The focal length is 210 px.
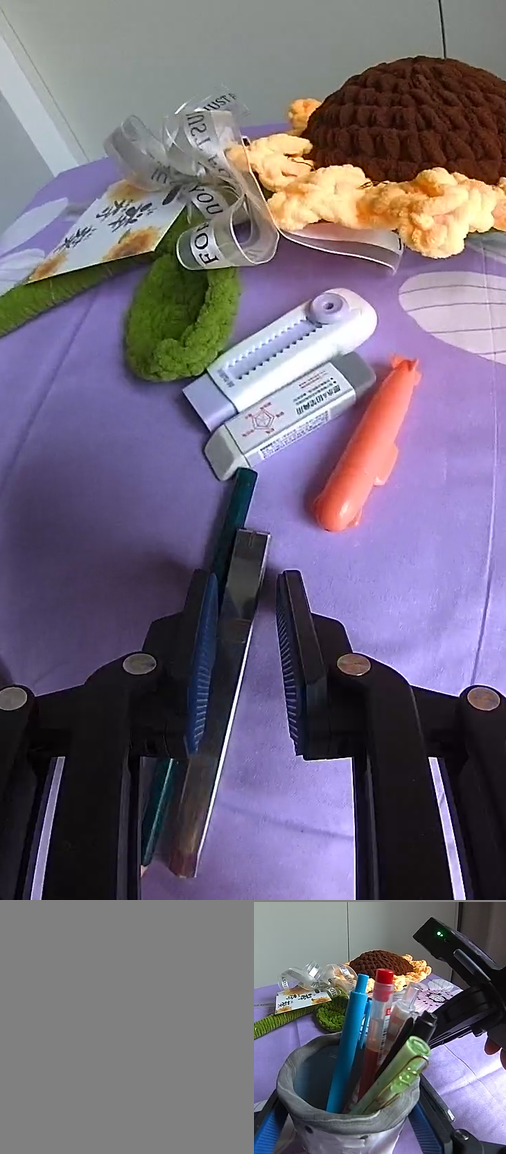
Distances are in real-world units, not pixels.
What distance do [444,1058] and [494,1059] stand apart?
0.081 m

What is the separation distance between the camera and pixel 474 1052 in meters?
0.279

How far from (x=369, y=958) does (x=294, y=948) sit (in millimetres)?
377

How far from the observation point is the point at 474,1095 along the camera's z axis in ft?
0.691

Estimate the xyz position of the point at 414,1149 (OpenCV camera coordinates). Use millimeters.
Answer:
(33, 103, 156)

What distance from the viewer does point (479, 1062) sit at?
26.0 centimetres

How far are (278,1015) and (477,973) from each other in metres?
0.268

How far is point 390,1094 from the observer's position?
0.080m

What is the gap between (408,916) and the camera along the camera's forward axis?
2.405 ft

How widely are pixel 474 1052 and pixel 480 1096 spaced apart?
3.29 inches

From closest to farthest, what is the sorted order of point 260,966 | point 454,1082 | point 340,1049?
point 340,1049 → point 454,1082 → point 260,966

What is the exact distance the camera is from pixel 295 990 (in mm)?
356

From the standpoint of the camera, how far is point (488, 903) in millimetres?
702

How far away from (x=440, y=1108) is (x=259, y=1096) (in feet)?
0.603

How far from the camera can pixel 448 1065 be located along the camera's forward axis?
0.252 metres

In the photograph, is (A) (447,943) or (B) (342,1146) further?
(A) (447,943)

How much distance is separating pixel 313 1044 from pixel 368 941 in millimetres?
689

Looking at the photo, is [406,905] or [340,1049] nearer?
[340,1049]

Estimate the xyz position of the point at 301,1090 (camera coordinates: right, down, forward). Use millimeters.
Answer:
(-44, 36, 108)

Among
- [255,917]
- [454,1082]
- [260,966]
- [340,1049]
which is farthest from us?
[260,966]

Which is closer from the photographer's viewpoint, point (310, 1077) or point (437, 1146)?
point (437, 1146)

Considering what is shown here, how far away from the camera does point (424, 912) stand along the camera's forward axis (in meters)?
0.753

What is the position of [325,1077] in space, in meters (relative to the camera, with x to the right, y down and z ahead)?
(-0.034, 0.032, 0.125)
